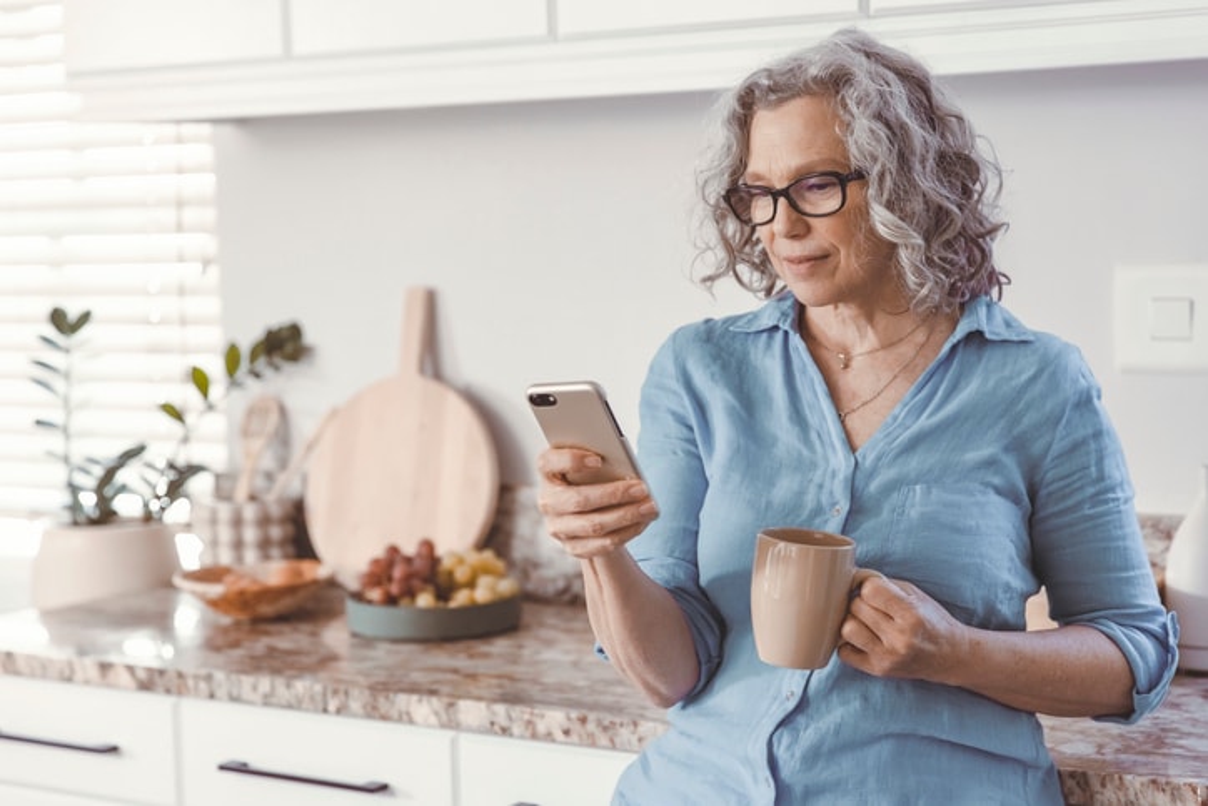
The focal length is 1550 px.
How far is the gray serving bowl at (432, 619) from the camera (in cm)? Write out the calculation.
Edge pixels: (345, 619), (521, 618)
True size parallel to the image plane ≈ 23.0 cm
Size in pixels = sqrt((521 - 345)^2 + (619 - 618)^2) = 176 px
Distance from the camera = focal length * true size / size in pixels = 1550 * 23.0 / 176 = 202.6 cm
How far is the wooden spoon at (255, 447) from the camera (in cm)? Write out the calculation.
Edge pixels: (269, 394), (234, 501)
True size parallel to the image plane ≈ 17.9 cm
Size in pixels = sqrt((269 - 234)^2 + (501 - 394)^2) = 113 px
Distance from the camera = focal length * true size / size in pixels = 1550 * 17.9 / 113 = 245.5 cm
